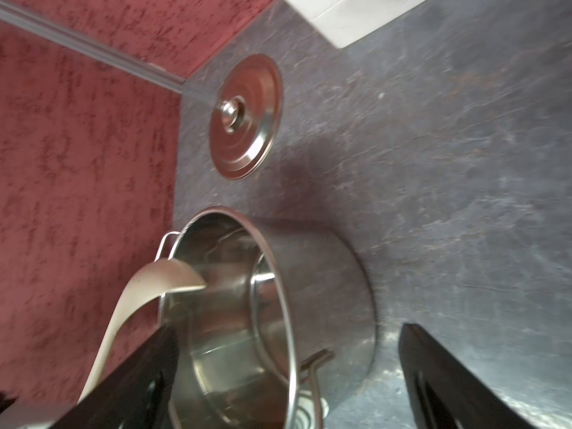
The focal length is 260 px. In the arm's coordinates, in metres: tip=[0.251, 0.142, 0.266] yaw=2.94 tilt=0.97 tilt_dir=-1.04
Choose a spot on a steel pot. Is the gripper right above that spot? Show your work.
Steel pot: at (275, 330)
Where the gripper would land: (456, 282)
Error right in the image ≈ -0.269 m
Error up in the image ≈ -0.096 m
Image right, in the arm's axes = (cos(yaw), sin(yaw)) = (cos(2.94), sin(2.94)) = (-0.980, 0.200)
Image up, in the arm's axes = (-sin(yaw), cos(yaw)) = (-0.200, -0.980)
Move = error right * image right + error up * image up = -0.269 * (-0.980, 0.200) + (-0.096) * (-0.200, -0.980) = (0.283, 0.040) m
New position = tip + move = (0.251, 0.142) + (0.283, 0.040) = (0.534, 0.182) m
Distance to move = sqrt(0.283^2 + 0.040^2) = 0.286 m
Lined up (within 0.02 m)? 0.286 >= 0.02, so no
